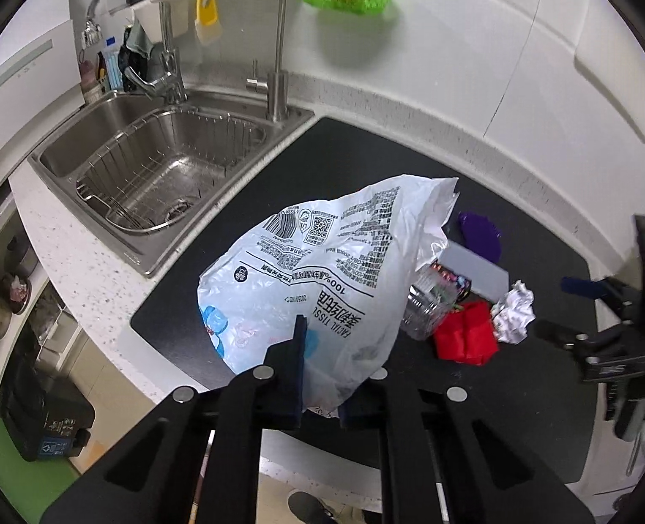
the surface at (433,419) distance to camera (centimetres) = 6.2
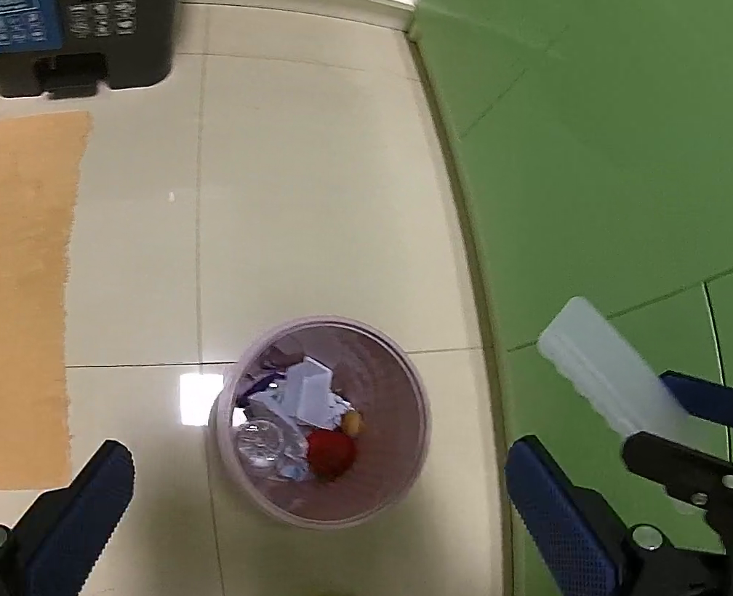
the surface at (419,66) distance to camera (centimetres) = 92.5
